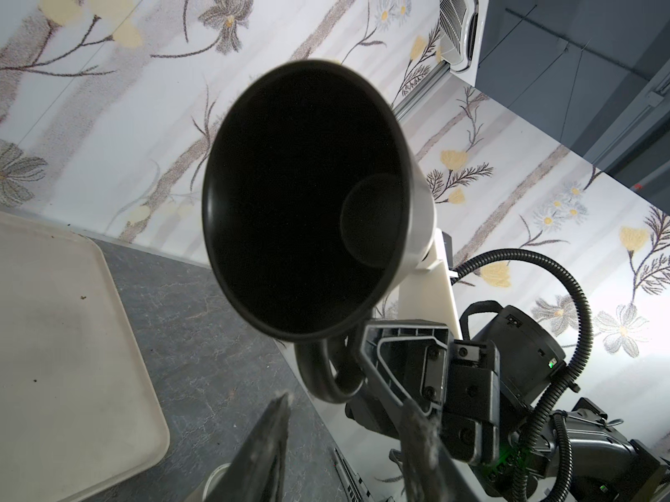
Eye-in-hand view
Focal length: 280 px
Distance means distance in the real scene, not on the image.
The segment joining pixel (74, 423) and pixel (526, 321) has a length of 0.461 m.
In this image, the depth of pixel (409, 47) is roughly 0.791 m.
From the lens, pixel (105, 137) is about 0.489 m away.
